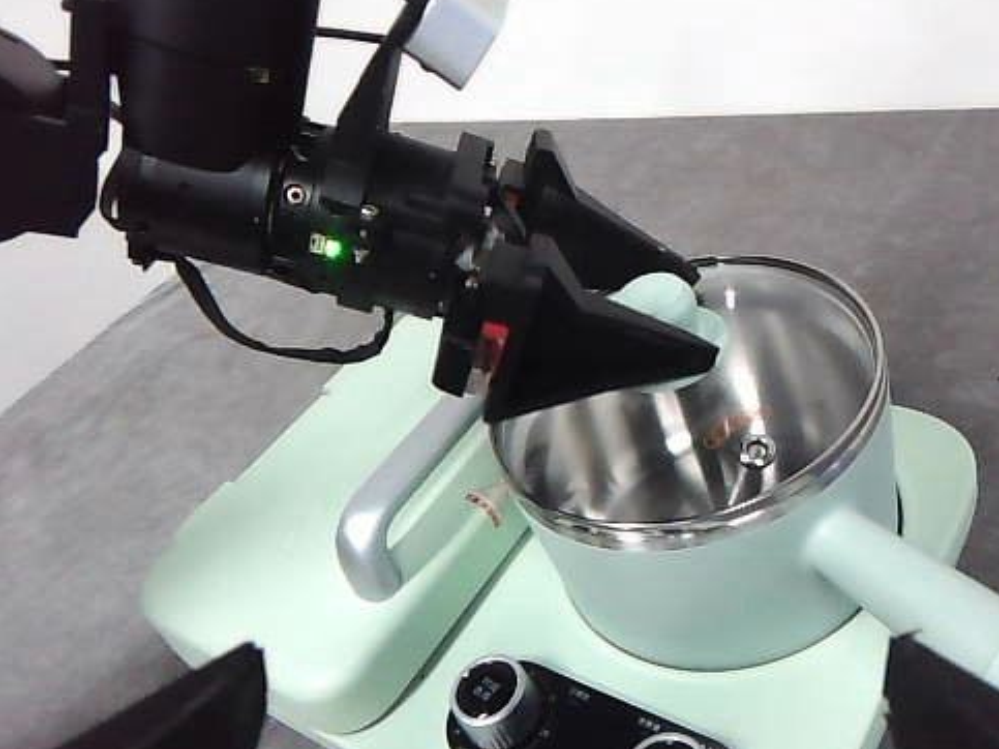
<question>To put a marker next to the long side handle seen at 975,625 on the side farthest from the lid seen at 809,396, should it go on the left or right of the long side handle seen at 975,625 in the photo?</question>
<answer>right</answer>
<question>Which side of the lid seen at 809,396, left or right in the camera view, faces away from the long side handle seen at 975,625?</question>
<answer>left</answer>
